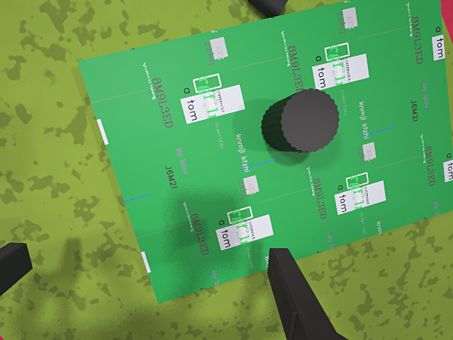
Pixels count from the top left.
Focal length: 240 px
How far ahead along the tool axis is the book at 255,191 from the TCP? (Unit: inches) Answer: 2.0 inches
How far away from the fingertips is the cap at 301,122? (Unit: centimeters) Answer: 9.8 centimeters
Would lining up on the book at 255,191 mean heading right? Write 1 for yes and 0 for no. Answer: 1
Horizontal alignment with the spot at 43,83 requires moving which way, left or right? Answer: Left
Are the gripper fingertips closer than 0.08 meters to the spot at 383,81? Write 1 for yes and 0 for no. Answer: 0
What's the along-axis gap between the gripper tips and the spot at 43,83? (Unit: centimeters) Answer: 5.7 centimeters
